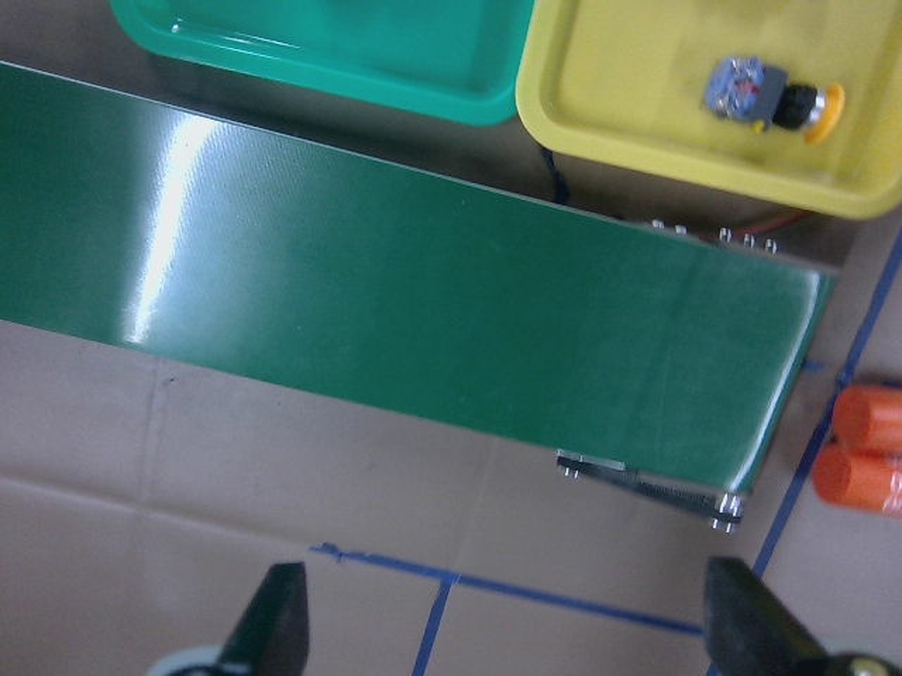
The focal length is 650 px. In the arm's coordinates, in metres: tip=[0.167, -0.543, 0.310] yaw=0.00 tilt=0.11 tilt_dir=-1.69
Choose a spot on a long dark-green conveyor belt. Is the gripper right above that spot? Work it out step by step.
Long dark-green conveyor belt: at (174, 233)
Spot straight below the gripper: (479, 355)
Error right in the image ≈ -0.177 m
Error up in the image ≈ 0.077 m
Image right, in the arm's axes = (cos(yaw), sin(yaw)) = (cos(0.00), sin(0.00)) = (1.000, 0.000)
Image up, in the arm's axes = (-sin(yaw), cos(yaw)) = (0.000, 1.000)
Move = error right × image right + error up × image up = -0.177 × (1.000, 0.000) + 0.077 × (0.000, 1.000) = (-0.177, 0.077) m
Goal = tip + move = (0.167, -0.543) + (-0.177, 0.077) = (-0.010, -0.466) m
Distance to move = √((-0.177)² + 0.077²) = 0.193 m
Lined up (within 0.02 m)? 0.193 ≥ 0.02, so no
